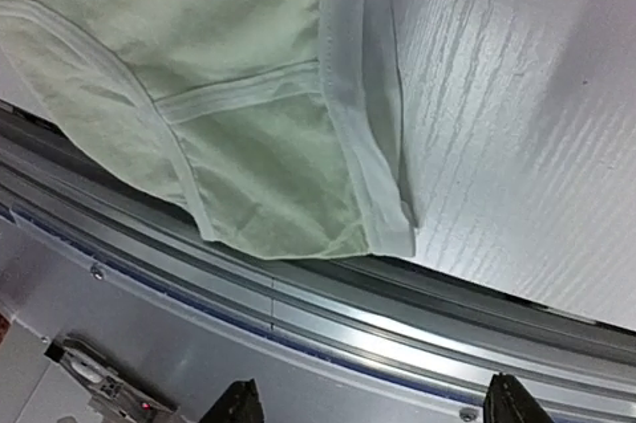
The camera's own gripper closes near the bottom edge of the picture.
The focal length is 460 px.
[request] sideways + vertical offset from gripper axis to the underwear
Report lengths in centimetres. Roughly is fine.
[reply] 6 left and 7 up
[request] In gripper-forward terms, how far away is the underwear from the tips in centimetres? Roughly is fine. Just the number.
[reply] 8
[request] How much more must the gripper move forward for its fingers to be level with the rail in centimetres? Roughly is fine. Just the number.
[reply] 9
